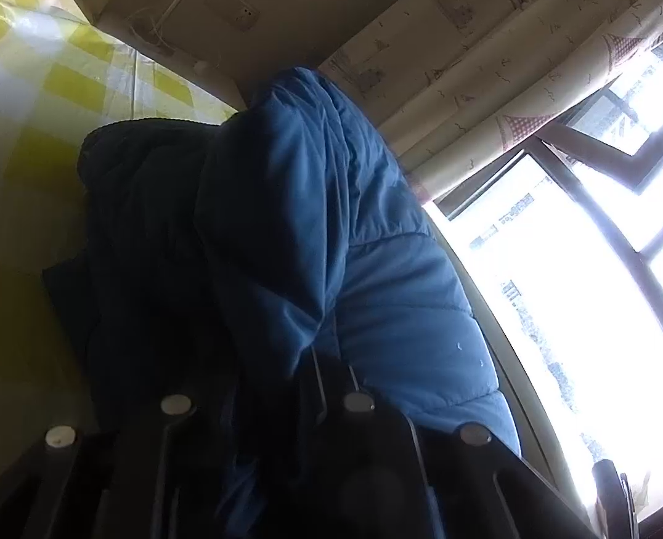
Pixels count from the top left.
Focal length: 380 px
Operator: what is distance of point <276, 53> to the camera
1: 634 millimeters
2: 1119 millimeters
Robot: 2
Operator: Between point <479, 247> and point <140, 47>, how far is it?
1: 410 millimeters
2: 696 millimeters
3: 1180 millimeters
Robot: 3
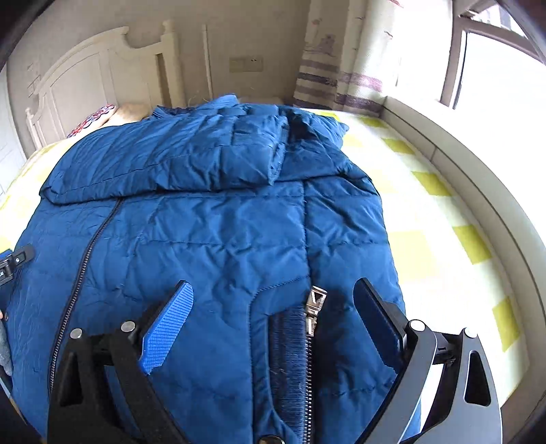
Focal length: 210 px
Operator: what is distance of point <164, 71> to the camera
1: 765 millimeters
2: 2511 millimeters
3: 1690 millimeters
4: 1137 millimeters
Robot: 1
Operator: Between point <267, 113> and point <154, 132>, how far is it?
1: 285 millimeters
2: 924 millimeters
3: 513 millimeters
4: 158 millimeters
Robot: 4
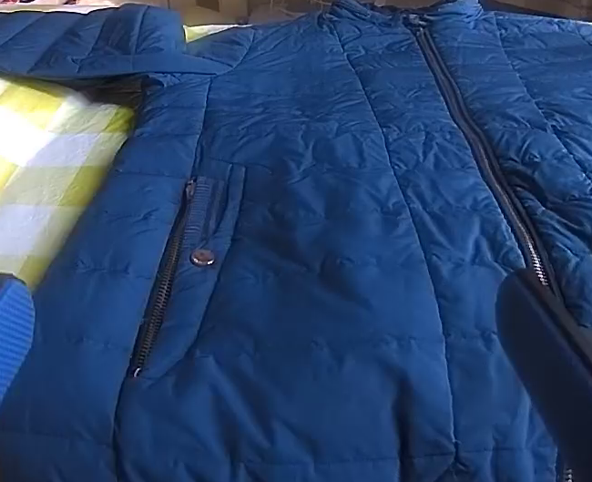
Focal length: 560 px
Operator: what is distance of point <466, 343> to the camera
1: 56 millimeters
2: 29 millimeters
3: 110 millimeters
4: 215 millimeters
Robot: 4
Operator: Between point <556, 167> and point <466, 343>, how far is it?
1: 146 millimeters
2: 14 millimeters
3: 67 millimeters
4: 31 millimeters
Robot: 1
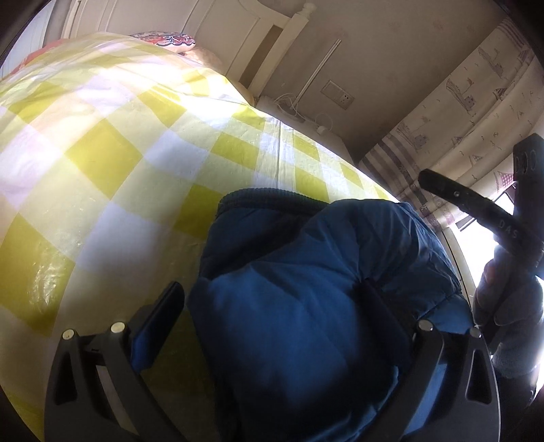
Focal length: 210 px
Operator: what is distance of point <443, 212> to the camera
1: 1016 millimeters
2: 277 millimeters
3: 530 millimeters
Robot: 3
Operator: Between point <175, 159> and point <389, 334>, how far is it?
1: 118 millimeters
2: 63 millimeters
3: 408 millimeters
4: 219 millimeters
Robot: 4
